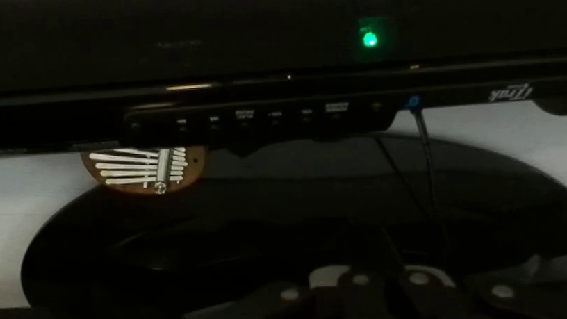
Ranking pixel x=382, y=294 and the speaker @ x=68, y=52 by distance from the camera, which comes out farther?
speaker @ x=68, y=52

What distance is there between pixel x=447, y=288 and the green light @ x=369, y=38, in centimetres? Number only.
12.7

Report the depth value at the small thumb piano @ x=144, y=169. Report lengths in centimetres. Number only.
27.5

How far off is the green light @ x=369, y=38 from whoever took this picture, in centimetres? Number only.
22.0

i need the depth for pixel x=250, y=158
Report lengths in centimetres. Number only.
30.7

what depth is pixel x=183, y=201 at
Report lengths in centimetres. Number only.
31.2

